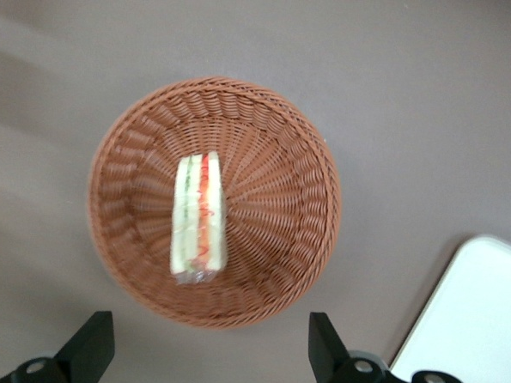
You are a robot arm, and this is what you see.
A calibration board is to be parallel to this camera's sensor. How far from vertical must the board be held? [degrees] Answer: 84 deg
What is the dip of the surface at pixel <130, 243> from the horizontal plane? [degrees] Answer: 52 deg
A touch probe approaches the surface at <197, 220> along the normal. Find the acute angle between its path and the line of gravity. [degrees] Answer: 41 deg
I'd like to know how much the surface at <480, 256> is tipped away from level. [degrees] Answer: 0 deg
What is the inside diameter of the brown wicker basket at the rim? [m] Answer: 0.275 m
